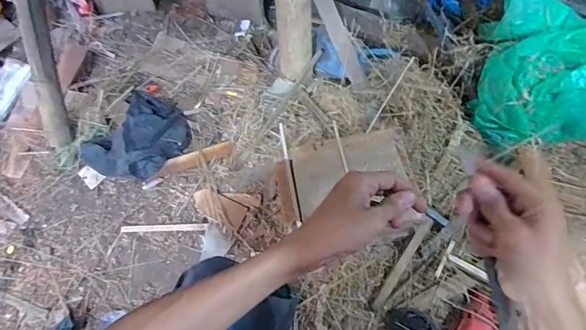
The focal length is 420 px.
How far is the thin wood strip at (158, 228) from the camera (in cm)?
95.7
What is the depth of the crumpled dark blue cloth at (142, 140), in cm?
101.7
